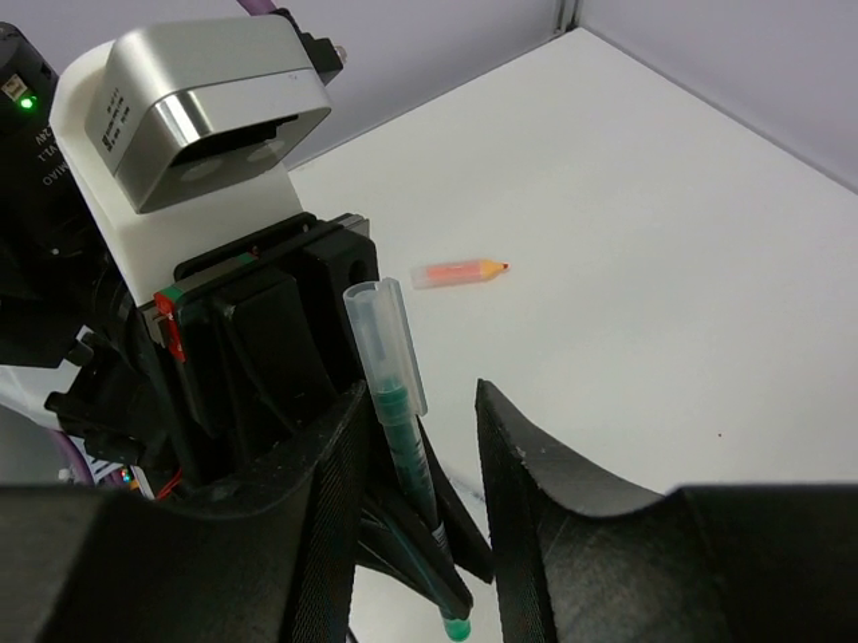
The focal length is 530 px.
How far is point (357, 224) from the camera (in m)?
0.180
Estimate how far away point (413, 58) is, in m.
0.730
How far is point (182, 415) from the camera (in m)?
0.158
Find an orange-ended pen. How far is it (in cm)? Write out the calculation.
Pixel: (472, 271)
Edges: (412, 278), (509, 266)
Apparent span = sqrt((509 - 412)**2 + (278 - 266)**2) = 98 px
Real span ~ 10.4 cm
Distance = focal length * real span / apparent span = 530 * 10.4 / 98 = 56.2 cm
